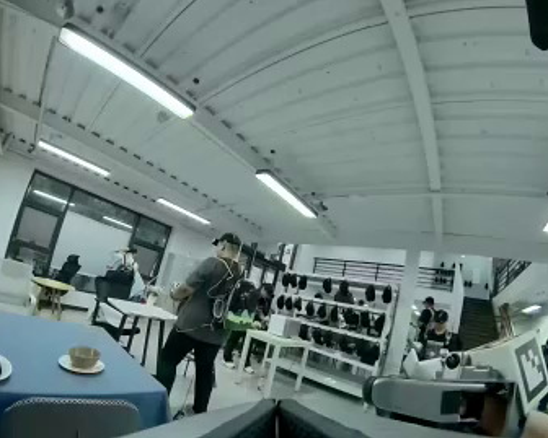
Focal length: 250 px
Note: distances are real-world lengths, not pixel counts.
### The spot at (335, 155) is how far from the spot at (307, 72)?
Close to 1.090 m.

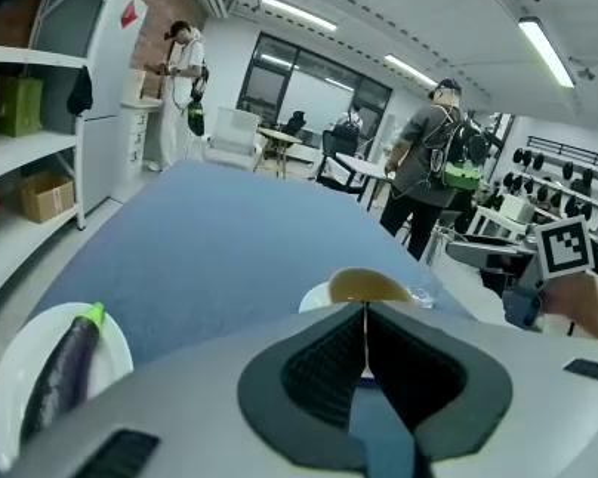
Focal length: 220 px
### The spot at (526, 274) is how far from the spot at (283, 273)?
Close to 0.328 m.

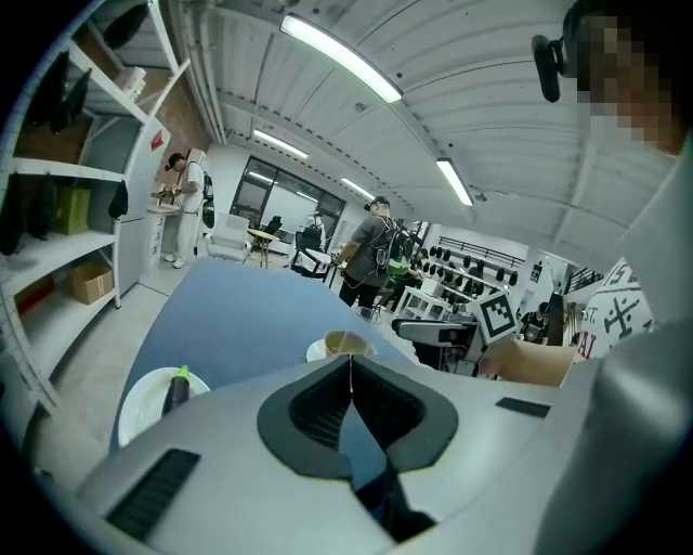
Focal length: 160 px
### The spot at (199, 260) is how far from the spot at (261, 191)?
Close to 4.913 m.

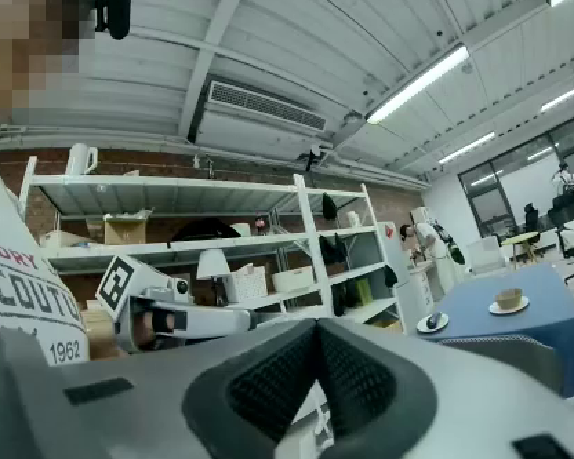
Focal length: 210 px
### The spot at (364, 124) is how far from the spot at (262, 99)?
Close to 1.326 m.

